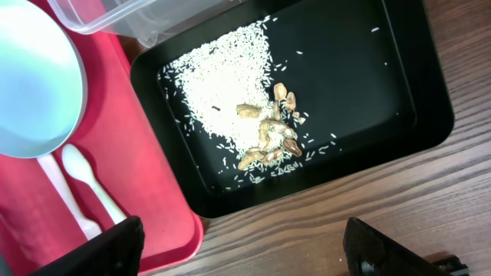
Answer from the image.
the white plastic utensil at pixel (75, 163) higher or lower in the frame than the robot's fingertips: higher
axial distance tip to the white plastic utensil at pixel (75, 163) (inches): 7.7
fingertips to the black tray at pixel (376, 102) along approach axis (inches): 7.1
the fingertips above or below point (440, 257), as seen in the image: above
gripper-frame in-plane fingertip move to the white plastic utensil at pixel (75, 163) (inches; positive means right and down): -8.3, +3.4
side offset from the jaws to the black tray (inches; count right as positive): +5.4
